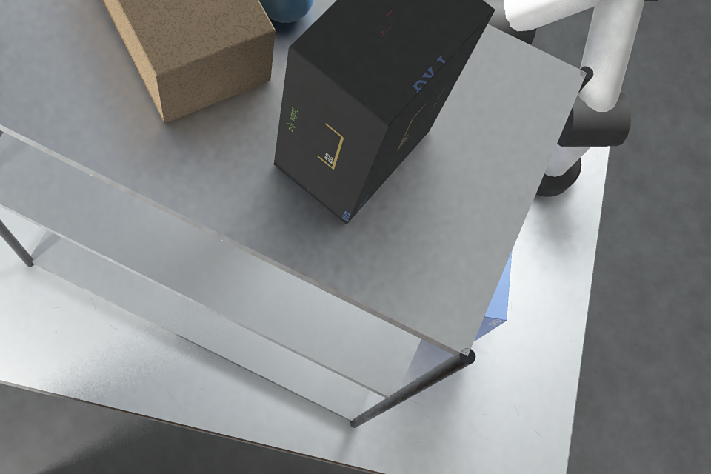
ok so the point at (x=250, y=333) and the box at pixel (x=369, y=91), which one is further away from the camera in this shot Answer: It's the point at (x=250, y=333).
When you look at this photo, can you tell me which of the two, the point at (x=227, y=355) or the point at (x=706, y=163), is positioned farther away from the camera that took it? Answer: That would be the point at (x=706, y=163).
What's nearer the camera in this picture, the point at (x=221, y=445) or the point at (x=255, y=88)? Answer: Looks like the point at (x=255, y=88).
Please report the distance between the lens and the point at (x=129, y=310). Answer: Its depth is about 104.4 centimeters.
Need depth of the point at (x=339, y=387) from the camera. Answer: Maybe 104.9 centimeters.
